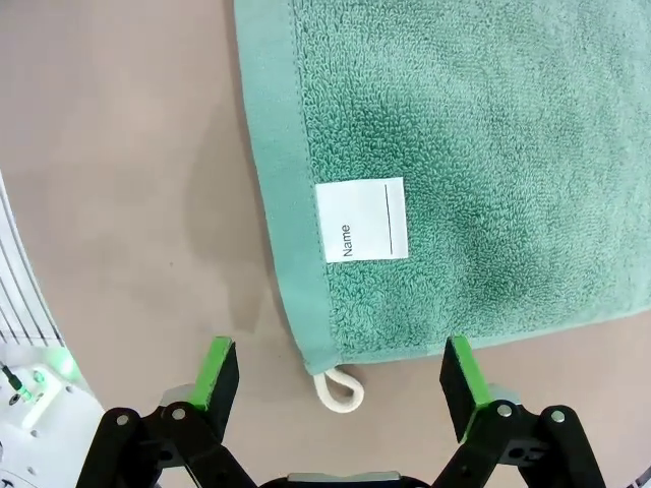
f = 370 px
the spot at pixel 52,296 camera distance	5.8 in
viewer distance to the white tag located at 363,220	5.3 in
more distant: the spot at pixel 324,382 or the spot at pixel 444,253	The spot at pixel 324,382
